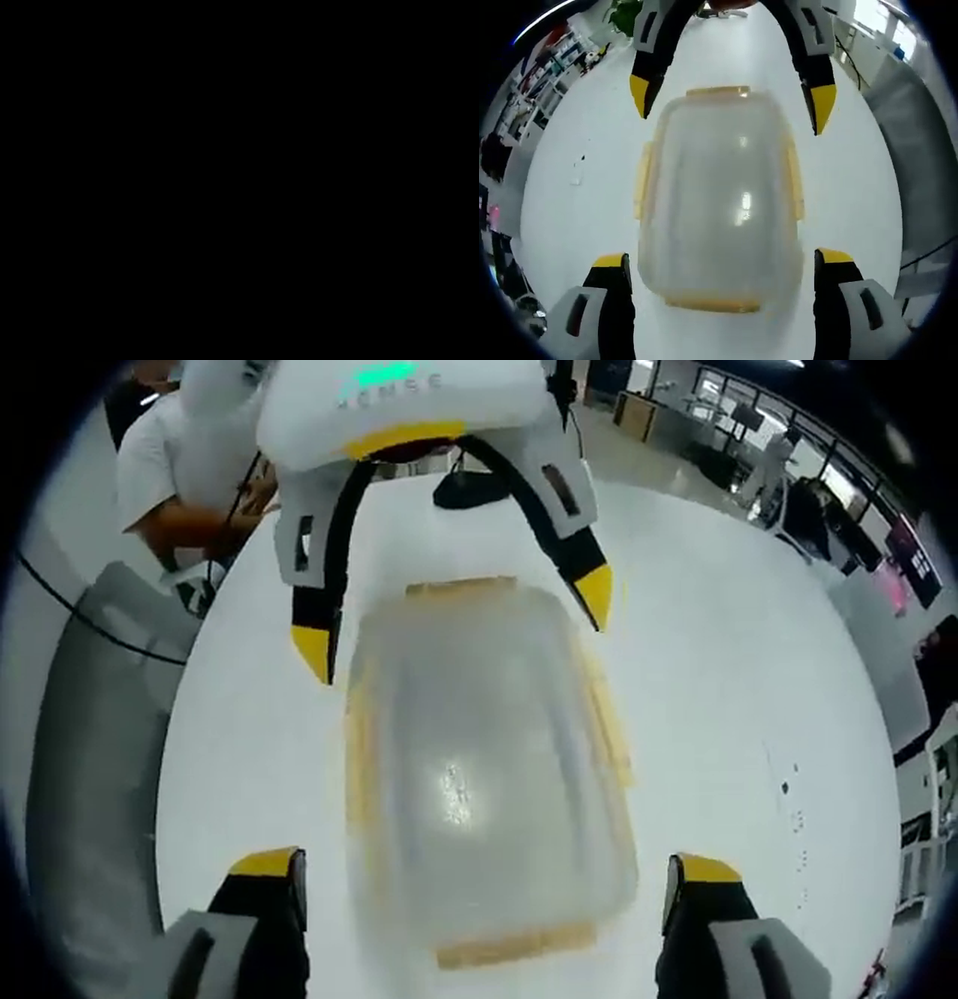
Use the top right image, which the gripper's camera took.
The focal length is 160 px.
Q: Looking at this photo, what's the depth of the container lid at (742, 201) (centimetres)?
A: 17 cm
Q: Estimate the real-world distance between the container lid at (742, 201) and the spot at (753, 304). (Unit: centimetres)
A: 12 cm
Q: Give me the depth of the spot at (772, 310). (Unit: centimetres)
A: 13 cm
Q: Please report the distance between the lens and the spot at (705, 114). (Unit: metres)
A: 0.21 m
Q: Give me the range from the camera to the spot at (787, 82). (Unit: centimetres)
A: 23 cm
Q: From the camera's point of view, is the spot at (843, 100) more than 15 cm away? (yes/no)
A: yes
